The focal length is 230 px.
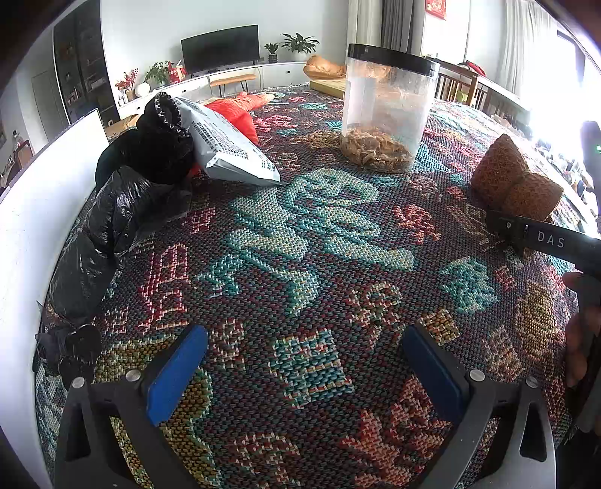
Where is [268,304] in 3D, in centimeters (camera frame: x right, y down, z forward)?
(-2.0, 2.5, 12.5)

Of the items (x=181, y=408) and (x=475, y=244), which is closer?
(x=181, y=408)

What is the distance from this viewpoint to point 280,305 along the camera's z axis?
12.4 centimetres

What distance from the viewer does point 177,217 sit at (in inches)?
6.61

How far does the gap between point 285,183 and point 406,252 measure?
0.374 ft

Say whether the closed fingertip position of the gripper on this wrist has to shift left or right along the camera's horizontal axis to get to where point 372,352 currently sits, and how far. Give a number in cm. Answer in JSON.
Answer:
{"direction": "right", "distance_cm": 3.5}

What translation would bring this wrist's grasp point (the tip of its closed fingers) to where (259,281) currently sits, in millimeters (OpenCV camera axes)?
(-26, -21, 3)

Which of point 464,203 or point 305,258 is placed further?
point 464,203

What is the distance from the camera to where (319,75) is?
4.988ft

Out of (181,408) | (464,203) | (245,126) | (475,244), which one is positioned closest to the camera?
(181,408)

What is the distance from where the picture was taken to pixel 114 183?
10.2 centimetres

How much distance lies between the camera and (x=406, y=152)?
0.639 feet

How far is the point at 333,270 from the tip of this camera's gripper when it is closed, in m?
0.034

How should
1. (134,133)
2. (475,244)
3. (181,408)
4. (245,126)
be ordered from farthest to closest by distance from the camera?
(245,126), (475,244), (134,133), (181,408)

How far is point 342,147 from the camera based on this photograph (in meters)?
0.223

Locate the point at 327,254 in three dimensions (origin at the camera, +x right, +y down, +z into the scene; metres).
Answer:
(0.015, -0.003, 0.146)

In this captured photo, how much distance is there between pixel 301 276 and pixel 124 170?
0.435 ft

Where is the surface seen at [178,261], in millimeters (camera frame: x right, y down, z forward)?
(-85, 2, 142)

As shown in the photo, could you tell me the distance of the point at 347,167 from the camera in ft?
0.690

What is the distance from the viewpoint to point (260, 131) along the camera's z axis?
0.268m

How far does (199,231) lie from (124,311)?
0.080 meters

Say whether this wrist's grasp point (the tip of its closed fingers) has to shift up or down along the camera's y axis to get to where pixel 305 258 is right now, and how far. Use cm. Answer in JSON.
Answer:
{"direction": "up", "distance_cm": 3.5}

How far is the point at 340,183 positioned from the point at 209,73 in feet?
9.456

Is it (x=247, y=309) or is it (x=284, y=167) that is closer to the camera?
(x=247, y=309)

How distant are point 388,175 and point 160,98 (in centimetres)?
20.5

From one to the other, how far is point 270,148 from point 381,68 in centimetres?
14.7

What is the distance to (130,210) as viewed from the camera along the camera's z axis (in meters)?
0.107
